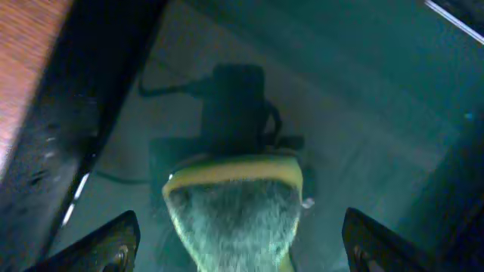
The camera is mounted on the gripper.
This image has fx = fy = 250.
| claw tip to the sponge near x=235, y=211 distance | 5 mm |
